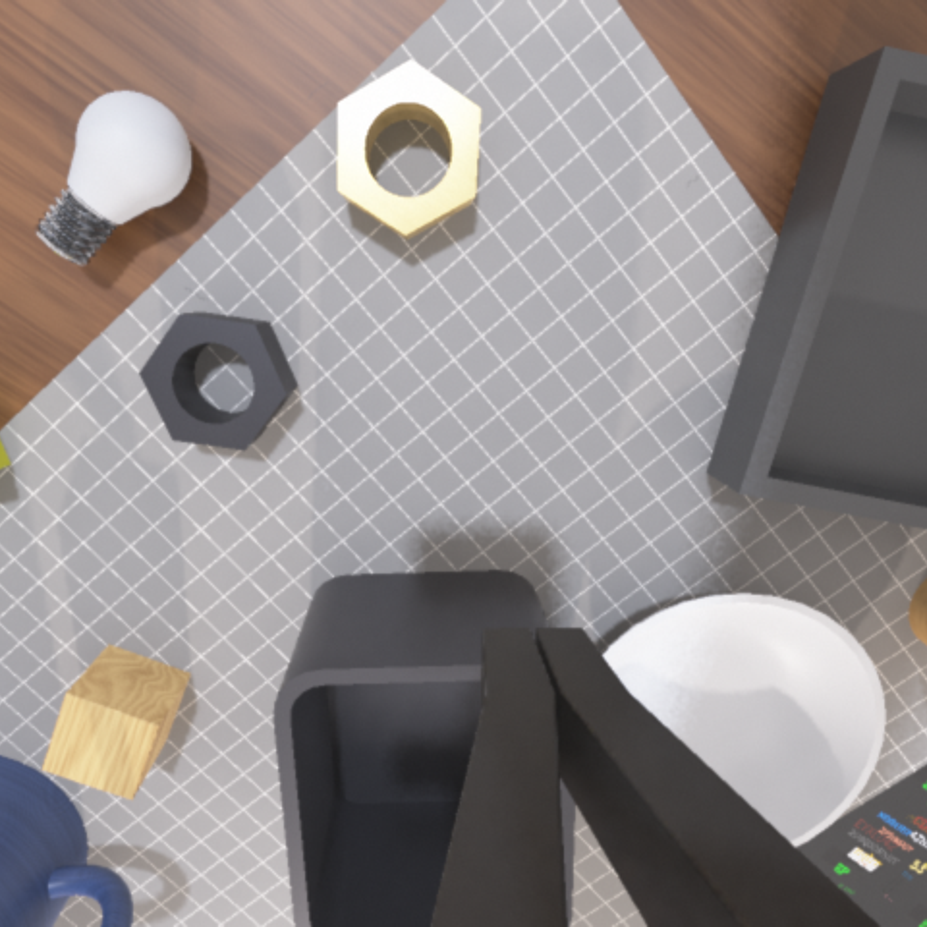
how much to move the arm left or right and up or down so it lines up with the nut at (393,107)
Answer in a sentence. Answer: Shift 2.9cm left and 12.5cm up.
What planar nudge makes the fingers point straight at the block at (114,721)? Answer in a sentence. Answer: Move the gripper 12.1cm left and 6.0cm down.
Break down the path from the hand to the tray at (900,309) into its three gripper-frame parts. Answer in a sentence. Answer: It's 13.1cm right, 7.0cm up and 9.1cm forward.
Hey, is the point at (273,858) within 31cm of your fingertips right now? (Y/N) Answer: Y
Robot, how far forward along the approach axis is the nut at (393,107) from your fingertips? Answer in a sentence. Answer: The nut at (393,107) is 7.9cm ahead.
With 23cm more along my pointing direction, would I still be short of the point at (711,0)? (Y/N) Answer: N
